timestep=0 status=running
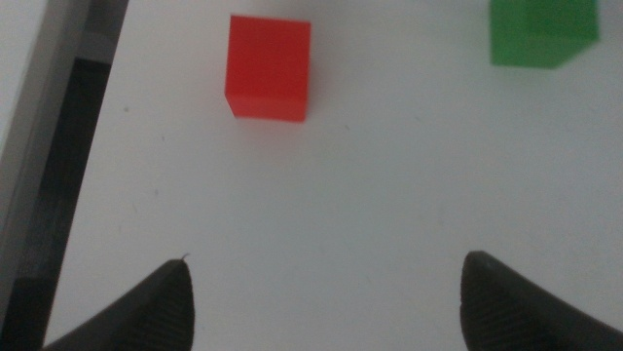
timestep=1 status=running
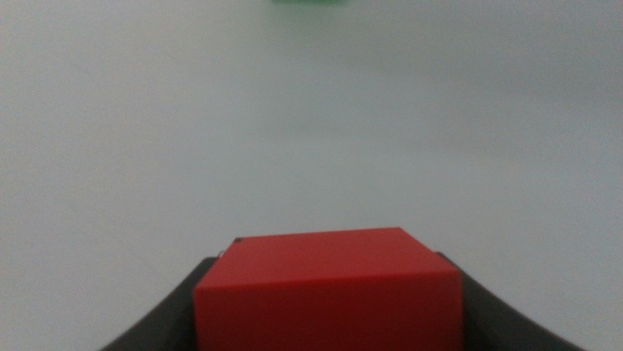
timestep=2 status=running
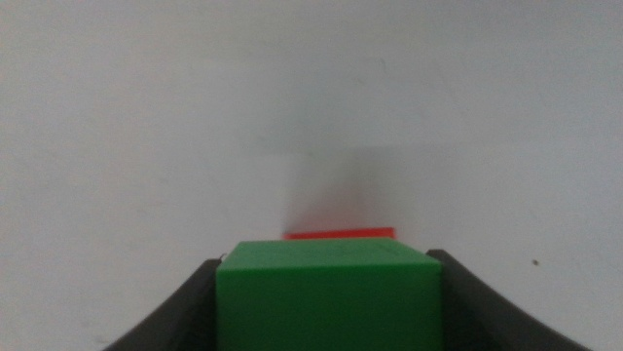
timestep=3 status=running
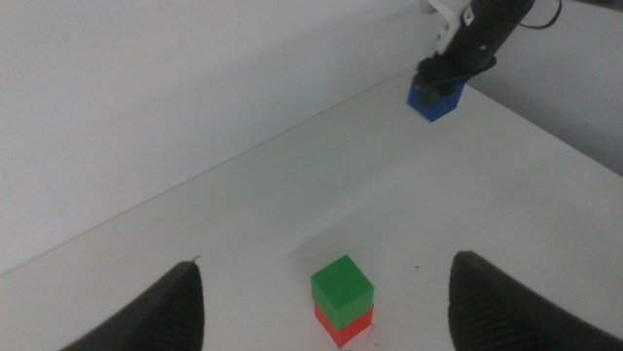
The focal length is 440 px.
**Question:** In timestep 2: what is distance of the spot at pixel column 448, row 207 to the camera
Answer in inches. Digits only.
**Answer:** 10.2

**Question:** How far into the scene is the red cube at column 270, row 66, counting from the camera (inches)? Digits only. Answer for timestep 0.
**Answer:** 10.8

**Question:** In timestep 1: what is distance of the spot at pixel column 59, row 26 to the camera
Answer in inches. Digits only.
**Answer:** 10.1

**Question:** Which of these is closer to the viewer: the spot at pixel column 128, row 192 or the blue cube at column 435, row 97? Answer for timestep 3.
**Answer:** blue cube at column 435, row 97

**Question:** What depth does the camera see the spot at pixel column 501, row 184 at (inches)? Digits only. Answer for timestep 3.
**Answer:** 27.4

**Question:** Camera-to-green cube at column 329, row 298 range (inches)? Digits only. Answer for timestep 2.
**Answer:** 3.9

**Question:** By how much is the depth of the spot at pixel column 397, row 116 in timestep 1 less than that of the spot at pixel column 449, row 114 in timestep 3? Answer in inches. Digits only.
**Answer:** 21.4

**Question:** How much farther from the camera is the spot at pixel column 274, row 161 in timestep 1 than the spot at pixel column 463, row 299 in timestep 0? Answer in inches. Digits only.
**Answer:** 5.7

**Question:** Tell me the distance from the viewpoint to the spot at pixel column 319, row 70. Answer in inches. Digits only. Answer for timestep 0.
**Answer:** 12.9

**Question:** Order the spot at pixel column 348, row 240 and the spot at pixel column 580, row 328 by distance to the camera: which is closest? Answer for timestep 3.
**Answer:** spot at pixel column 580, row 328

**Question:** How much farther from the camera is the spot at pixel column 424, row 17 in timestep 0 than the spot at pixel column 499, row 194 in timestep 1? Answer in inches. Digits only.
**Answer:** 2.6

